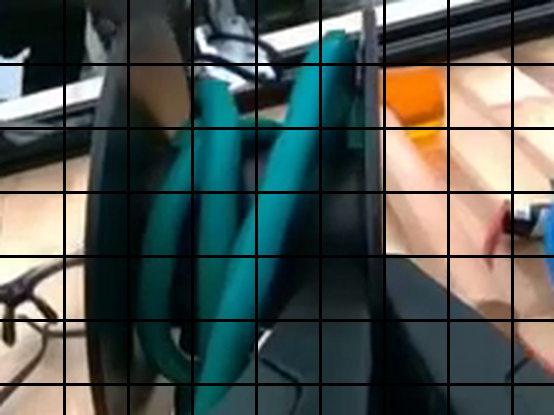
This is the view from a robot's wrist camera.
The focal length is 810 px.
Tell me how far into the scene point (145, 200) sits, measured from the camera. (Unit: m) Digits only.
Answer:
0.118
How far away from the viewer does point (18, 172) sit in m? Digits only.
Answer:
0.647
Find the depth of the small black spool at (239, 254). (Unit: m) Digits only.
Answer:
0.104
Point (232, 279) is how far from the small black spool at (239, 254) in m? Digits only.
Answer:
0.003
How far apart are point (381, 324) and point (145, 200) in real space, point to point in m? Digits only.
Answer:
0.046
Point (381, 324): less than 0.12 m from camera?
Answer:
Yes
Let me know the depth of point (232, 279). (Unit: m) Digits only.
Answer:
0.103
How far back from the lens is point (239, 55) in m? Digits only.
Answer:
0.671
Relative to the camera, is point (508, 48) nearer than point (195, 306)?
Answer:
No
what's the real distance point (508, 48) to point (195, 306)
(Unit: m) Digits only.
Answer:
0.603
